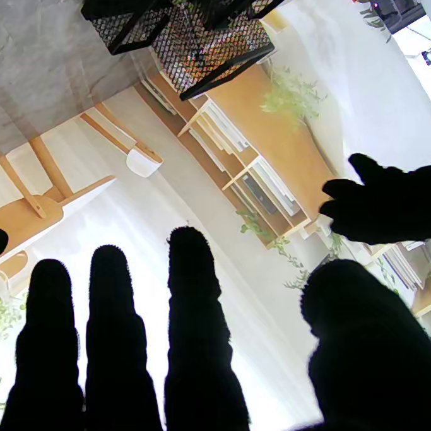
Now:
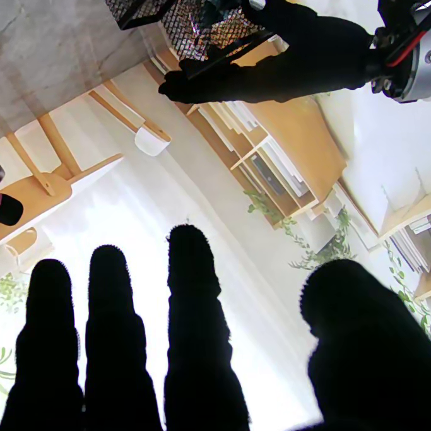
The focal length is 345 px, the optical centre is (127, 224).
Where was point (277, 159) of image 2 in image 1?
[269, 179]
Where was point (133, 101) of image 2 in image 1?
[124, 122]
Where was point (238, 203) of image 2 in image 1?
[231, 224]
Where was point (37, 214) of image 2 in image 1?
[27, 237]
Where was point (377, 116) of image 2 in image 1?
[366, 135]
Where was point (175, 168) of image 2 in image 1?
[167, 189]
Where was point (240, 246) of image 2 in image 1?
[233, 266]
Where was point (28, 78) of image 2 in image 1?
[18, 103]
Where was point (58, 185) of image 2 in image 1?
[49, 207]
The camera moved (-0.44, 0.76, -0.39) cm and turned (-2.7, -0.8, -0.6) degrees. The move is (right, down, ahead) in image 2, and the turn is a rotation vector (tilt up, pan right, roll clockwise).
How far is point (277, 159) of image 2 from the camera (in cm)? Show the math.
Match in image 1: (269, 179)
Lens distortion: small
With the camera's turn undone = (269, 179) rotated by (2.7, 0.8, 0.6) degrees = (276, 164)
Disparity in y = 164 − 159 = 5 px, too small to triangulate
Depth ≈ 56.6 cm
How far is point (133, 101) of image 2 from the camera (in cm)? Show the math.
Match in image 1: (124, 122)
Lens distortion: small
With the camera's turn undone = (124, 122) rotated by (2.7, 0.8, 0.6) degrees = (130, 104)
Disparity in x = 130 − 133 = -3 px, too small to triangulate
Depth ≈ 53.3 cm
